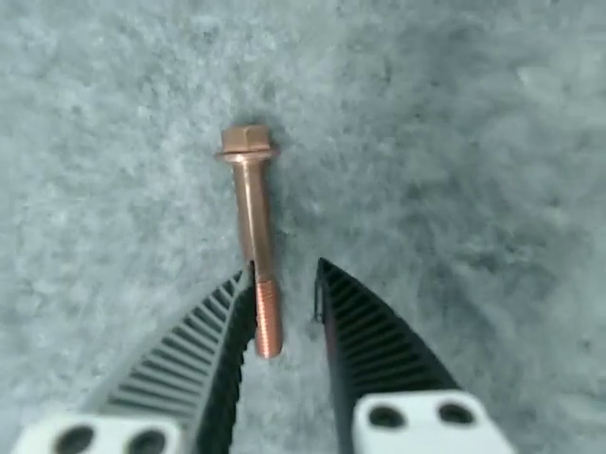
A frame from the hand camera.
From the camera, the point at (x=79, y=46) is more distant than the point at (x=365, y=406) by 2.1 inches.
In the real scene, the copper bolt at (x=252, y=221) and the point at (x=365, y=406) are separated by 2.7 inches, point to point.
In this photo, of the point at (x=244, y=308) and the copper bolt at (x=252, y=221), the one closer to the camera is the point at (x=244, y=308).
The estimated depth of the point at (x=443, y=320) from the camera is 5.7 inches.
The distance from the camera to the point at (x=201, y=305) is 4.1 inches.
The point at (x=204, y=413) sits 3.1 inches from the camera.
